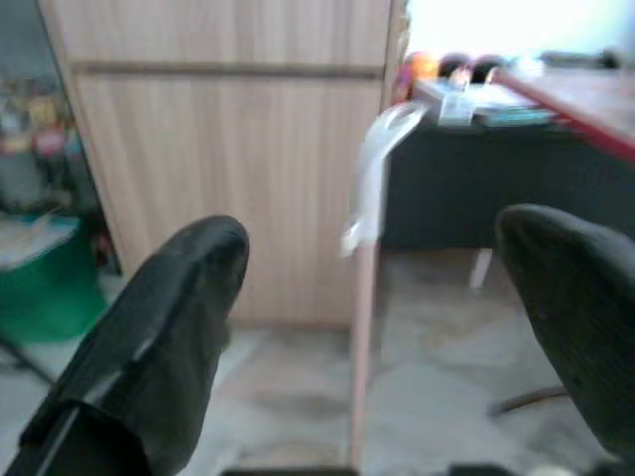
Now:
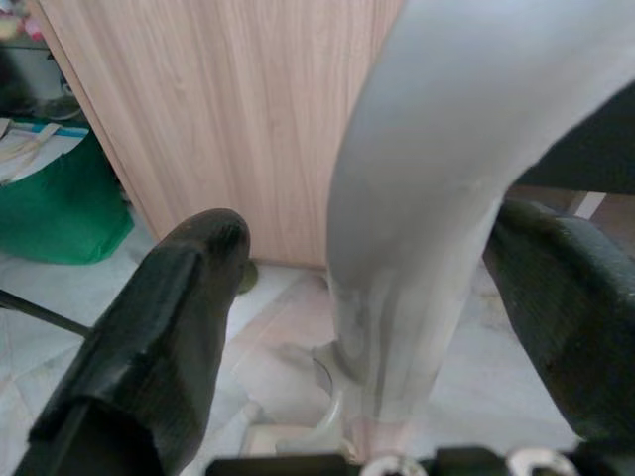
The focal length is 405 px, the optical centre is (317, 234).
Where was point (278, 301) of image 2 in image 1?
[249, 358]
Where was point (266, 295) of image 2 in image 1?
[238, 353]
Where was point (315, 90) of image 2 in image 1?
[284, 180]
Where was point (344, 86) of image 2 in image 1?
[304, 177]
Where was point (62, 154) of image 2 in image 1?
[56, 239]
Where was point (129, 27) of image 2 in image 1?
[154, 140]
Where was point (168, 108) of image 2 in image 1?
[172, 196]
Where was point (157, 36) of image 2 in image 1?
[174, 146]
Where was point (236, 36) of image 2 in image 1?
[232, 146]
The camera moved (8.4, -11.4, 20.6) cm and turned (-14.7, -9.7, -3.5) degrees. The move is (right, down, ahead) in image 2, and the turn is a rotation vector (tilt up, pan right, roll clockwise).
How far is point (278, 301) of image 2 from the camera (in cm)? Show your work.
Same point in image 1: (249, 358)
Lens distortion: small
Corrected for the turn = (249, 358) rotated by (14.7, 9.7, 3.5) degrees = (316, 247)
Shift in y = 247 − 301 = -54 px
Pixels from centre = 247 − 234 = 13 px
Depth = (focal length × move down − pixels from centre × move ahead) ÷ shift = (405 × (-11.4) − 13 × 20.6) ÷ (-54) = (-4617 − 267.8) ÷ (-54) = -4884.8 ÷ (-54) = 90.5 cm
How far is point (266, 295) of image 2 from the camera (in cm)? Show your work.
Same point in image 1: (238, 353)
Lens distortion: small
Corrected for the turn = (238, 353) rotated by (14.7, 9.7, 3.5) degrees = (306, 242)
Shift in y = 242 − 295 = -53 px
Pixels from centre = 242 − 234 = 8 px
Depth = (focal length × move down − pixels from centre × move ahead) ÷ shift = (405 × (-11.4) − 8 × 20.6) ÷ (-53) = (-4617 − 164.8) ÷ (-53) = -4781.8 ÷ (-53) = 90.2 cm
